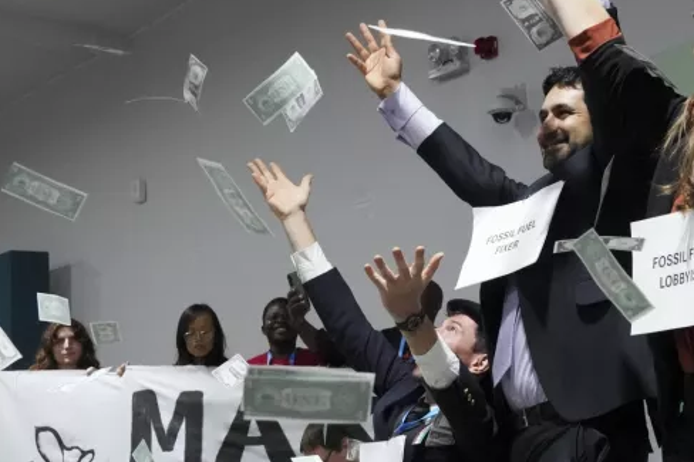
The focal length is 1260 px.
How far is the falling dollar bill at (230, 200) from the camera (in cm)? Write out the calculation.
Edges: (205, 159), (260, 234)
True span ≈ 23.4 cm
Span in pixels = sqrt((260 - 205)^2 + (234 - 159)^2) = 93 px
Depth = focal length * true span / span in pixels = 1260 * 23.4 / 93 = 317.0 cm
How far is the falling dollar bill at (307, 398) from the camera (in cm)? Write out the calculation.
Edges: (243, 389), (372, 397)
True span ≈ 26.2 cm
Span in pixels = sqrt((372 - 243)^2 + (397 - 389)^2) = 129 px
Depth = focal length * true span / span in pixels = 1260 * 26.2 / 129 = 255.9 cm
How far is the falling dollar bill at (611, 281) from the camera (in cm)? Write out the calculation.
Edges: (589, 230), (646, 314)
True span ≈ 12.3 cm
Span in pixels = sqrt((646 - 589)^2 + (314 - 230)^2) = 102 px
Depth = focal length * true span / span in pixels = 1260 * 12.3 / 102 = 151.9 cm
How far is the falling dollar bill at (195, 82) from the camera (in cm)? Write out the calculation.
Edges: (199, 59), (189, 105)
True span ≈ 14.5 cm
Span in pixels = sqrt((199 - 189)^2 + (105 - 59)^2) = 47 px
Depth = focal length * true span / span in pixels = 1260 * 14.5 / 47 = 388.7 cm
